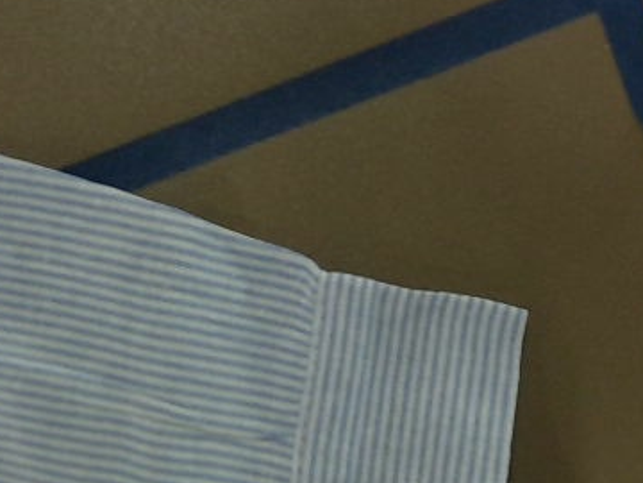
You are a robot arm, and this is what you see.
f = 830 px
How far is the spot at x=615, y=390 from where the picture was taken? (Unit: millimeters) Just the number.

180

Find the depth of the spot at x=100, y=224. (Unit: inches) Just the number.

6.9

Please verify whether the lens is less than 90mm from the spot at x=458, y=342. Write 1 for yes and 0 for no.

0

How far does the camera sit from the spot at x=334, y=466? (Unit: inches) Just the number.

6.7

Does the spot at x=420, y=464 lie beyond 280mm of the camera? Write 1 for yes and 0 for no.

0

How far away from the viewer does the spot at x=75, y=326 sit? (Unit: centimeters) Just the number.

17.3

